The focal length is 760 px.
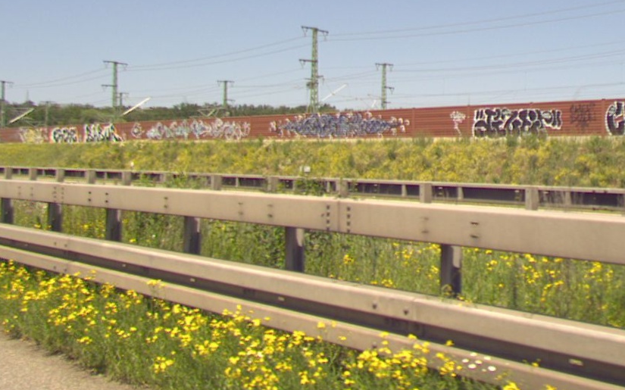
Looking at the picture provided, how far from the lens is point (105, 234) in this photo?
32.3ft

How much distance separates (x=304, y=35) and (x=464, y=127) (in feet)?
100.0

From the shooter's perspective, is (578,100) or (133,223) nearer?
(133,223)

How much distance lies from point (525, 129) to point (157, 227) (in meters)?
37.1

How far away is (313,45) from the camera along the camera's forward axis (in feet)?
246

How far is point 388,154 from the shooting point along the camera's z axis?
1909 inches

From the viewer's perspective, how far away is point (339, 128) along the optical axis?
57.8 meters

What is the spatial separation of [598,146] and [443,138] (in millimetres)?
13339

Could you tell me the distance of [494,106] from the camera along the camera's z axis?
151 feet

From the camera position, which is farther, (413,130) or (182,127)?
(182,127)

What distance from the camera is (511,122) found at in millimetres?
44786

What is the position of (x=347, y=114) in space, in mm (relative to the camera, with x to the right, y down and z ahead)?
(2653, -5859, 57025)

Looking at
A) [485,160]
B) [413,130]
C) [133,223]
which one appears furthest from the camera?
[413,130]

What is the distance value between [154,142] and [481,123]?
43138 mm

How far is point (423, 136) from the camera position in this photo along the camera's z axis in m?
48.5

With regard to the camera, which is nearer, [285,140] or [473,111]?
[473,111]

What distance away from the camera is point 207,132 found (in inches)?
2864

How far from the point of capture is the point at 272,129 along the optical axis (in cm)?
6464

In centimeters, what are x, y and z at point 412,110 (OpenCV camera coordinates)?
(684, -566, 5134)

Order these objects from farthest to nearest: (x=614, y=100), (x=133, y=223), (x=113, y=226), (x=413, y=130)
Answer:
(x=413, y=130) → (x=614, y=100) → (x=113, y=226) → (x=133, y=223)

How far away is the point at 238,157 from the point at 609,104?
32.6 m

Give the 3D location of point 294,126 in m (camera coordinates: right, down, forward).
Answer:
(-1.33, -5.39, 62.10)

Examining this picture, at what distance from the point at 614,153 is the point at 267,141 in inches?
1369
